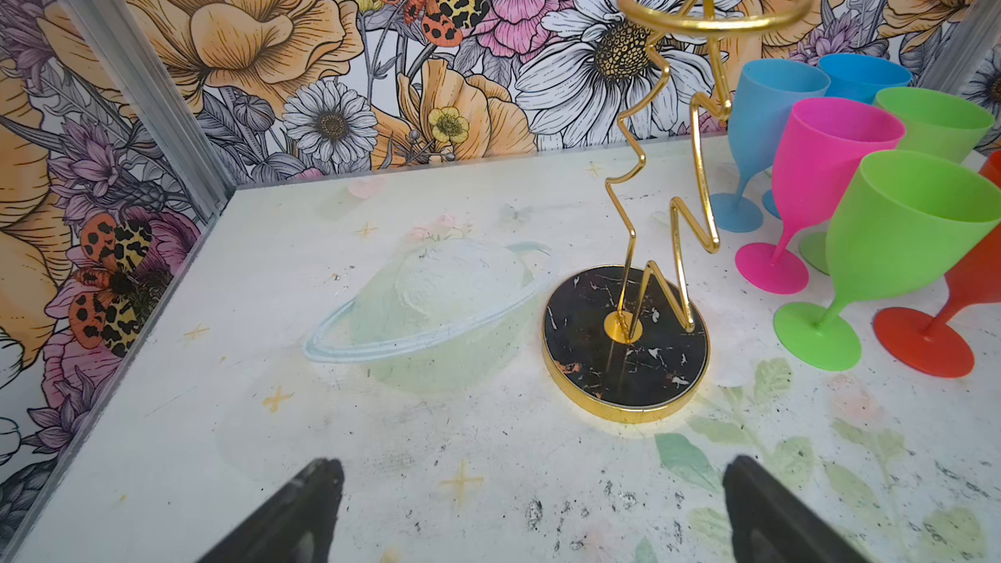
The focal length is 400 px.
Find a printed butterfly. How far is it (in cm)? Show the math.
Location: (105, 318)
Endpoints: (103, 343), (123, 222)
Apparent size = sqrt((123 - 103)^2 + (343 - 222)^2) = 123 px
Real size ≈ 12.9 cm
Depth = focal length * real size / apparent size = 400 * 12.9 / 123 = 42.0 cm
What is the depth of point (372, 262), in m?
0.474
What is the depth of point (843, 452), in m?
0.315
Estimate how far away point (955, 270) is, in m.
0.324
